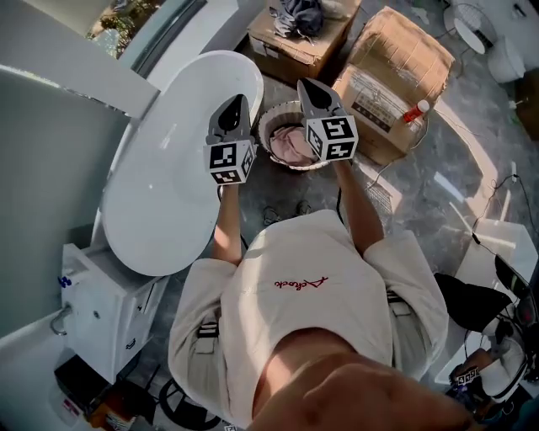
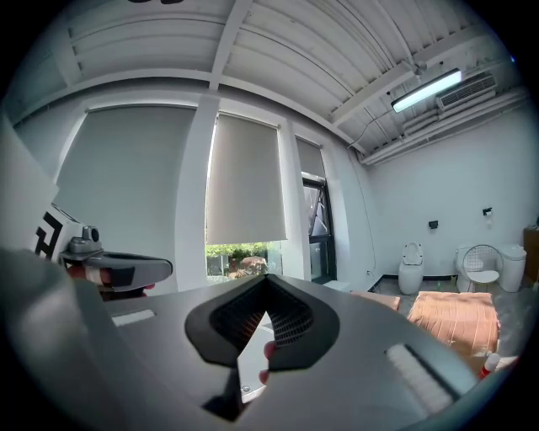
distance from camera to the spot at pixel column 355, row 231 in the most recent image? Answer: 1.61 m.
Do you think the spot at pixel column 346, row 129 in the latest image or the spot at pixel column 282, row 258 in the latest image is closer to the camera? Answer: The spot at pixel column 282, row 258 in the latest image.
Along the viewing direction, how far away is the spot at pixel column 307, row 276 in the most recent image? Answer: 1.10 m.
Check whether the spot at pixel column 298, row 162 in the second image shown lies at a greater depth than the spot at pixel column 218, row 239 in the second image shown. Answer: Yes.
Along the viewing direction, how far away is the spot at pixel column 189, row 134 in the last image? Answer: 0.86 m.
